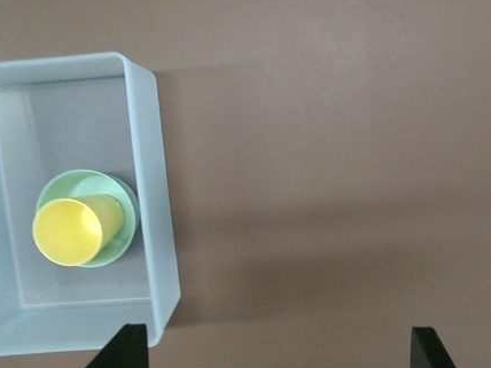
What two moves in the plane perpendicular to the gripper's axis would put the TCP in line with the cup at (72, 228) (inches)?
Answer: Move 10.1 in left and 1.5 in down.
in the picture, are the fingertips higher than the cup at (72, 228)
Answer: No.
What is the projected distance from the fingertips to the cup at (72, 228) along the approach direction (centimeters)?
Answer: 33.0 cm more.
